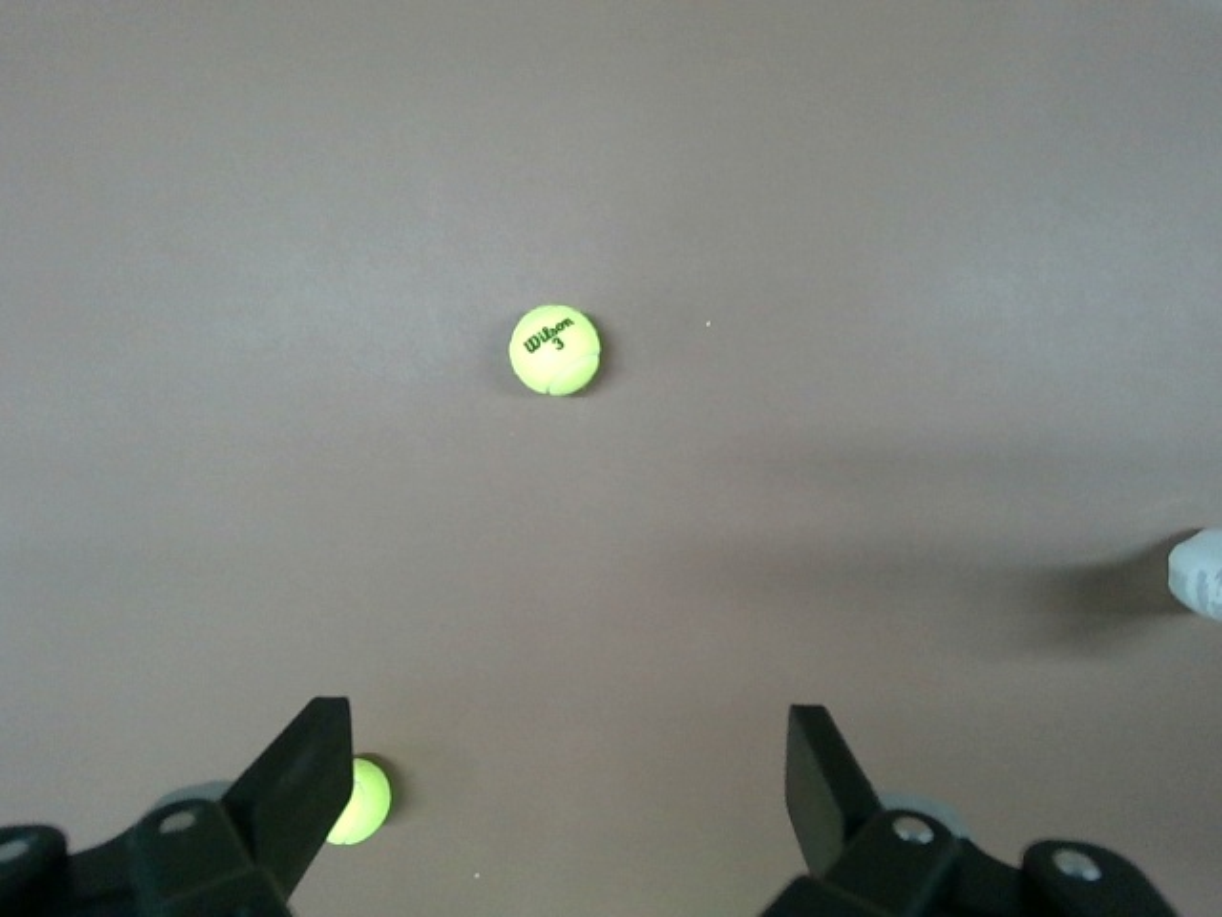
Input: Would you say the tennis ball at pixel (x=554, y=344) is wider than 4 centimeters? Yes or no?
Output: yes
